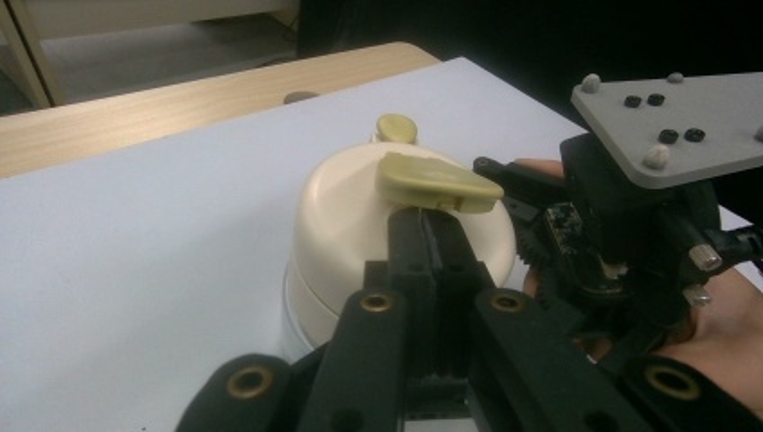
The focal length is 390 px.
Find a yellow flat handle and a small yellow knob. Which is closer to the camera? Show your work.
Yellow flat handle: at (432, 177), depth ≈ 9.6 cm
Small yellow knob: at (396, 126), depth ≈ 17.3 cm
Compare the depths: 9.6 < 17.3
Closer to the camera: yellow flat handle
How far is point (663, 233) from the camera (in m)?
0.109
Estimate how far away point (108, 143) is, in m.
0.315
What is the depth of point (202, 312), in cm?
21.4
